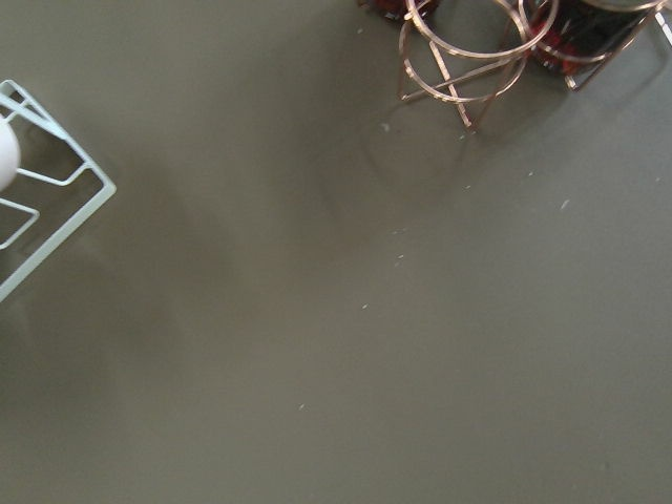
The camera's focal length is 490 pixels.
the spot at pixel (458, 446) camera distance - 36 cm
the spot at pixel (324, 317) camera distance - 37 cm
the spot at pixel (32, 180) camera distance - 40 cm
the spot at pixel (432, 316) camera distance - 37 cm
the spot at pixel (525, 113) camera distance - 39 cm
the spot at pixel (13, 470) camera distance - 37 cm
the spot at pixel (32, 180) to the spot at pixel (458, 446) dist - 40 cm
